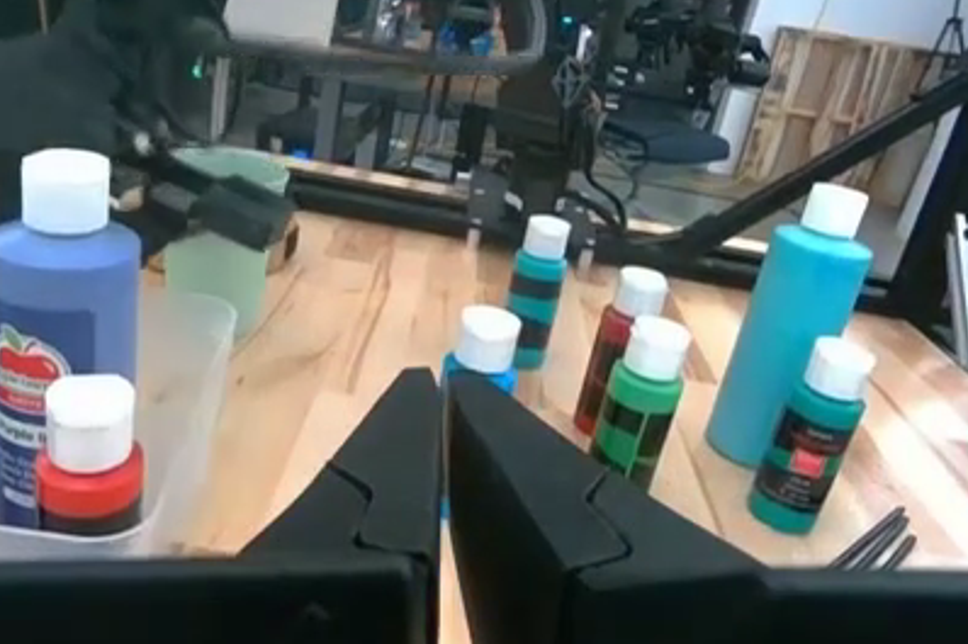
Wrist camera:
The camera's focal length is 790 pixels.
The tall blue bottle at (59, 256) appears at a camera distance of 253 millimetres.
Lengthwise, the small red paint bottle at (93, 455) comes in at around 50 millimetres.
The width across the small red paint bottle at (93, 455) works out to 32 millimetres.
